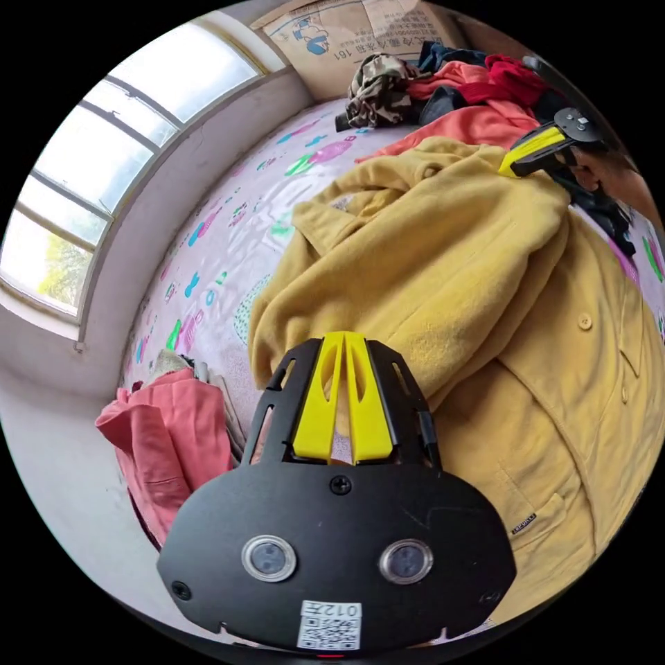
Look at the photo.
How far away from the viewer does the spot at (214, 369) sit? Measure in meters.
Approximately 0.346 m.
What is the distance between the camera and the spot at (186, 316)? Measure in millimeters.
The camera is 474 mm from the spot at (186, 316).
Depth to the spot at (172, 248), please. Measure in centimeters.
86.3 cm or so.
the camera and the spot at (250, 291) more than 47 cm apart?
no
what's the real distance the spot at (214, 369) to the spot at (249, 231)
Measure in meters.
About 0.353 m apart.
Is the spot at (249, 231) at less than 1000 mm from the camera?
yes
